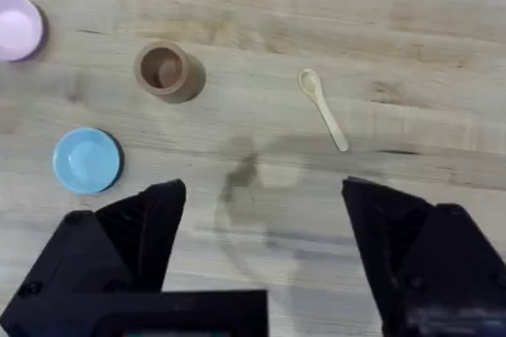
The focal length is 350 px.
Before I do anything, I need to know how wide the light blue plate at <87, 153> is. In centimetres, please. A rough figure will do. 8 cm.
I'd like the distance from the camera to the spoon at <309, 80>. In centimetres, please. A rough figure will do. 43 cm.
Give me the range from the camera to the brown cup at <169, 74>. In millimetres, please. 416 mm.
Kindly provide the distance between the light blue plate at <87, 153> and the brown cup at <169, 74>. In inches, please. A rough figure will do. 5 in.
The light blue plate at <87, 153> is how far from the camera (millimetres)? 418 mm.
